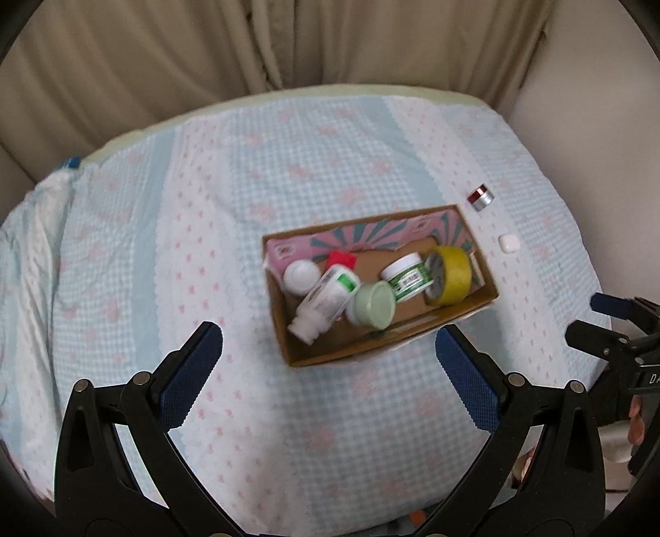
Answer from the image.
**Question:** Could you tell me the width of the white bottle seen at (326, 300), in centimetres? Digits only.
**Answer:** 4.6

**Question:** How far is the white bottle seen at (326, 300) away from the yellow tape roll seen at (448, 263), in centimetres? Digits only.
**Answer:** 18.3

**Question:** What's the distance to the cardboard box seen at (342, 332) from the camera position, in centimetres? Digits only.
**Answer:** 37.9

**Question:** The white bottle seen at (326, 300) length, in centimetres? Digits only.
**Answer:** 10.8

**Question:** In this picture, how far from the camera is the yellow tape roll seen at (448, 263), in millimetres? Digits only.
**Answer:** 341

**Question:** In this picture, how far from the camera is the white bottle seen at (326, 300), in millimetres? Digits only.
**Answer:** 310

